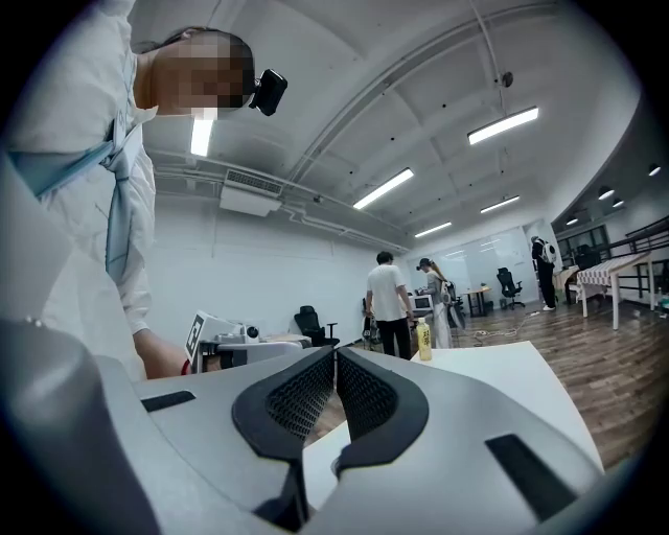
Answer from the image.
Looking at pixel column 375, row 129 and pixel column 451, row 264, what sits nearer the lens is pixel column 375, row 129.
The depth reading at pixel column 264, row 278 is 2.52 meters.
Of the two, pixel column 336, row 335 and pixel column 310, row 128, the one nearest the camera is pixel column 310, row 128.
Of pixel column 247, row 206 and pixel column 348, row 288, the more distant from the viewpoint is pixel column 348, row 288.
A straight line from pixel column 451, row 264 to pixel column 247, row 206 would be 5.70 meters long.
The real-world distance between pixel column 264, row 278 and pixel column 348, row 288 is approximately 2.01 meters.
